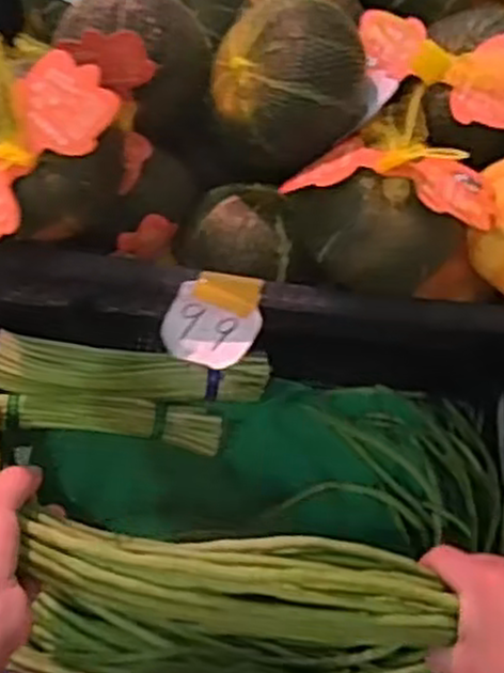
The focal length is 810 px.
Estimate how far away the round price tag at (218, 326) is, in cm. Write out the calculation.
Edges: (162, 321), (263, 321)
Actual span ~ 6.4 cm
Span in pixels = 263 - 162 = 101 px
Distance = focal length * actual span / span in pixels = 810 * 6.4 / 101 = 51.3 cm
